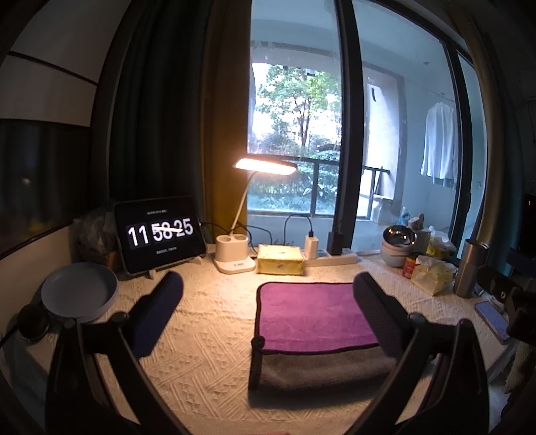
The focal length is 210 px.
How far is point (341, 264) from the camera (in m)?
0.58
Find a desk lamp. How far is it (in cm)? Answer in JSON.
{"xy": [231, 259], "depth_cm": 53.9}
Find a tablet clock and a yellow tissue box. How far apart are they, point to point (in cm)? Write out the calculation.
Tablet clock: pixel (159, 233), depth ≈ 47.3 cm
Yellow tissue box: pixel (274, 259), depth ≈ 50.4 cm
Offset in the image plane ≈ 29.9 cm
Depth offset = 50.4 - 47.3 = 3.1 cm
Distance = sqrt(offset in the image plane^2 + depth offset^2) = sqrt(29.9^2 + 3.1^2) = 30.1 cm
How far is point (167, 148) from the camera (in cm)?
52.6
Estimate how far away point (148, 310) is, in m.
0.07
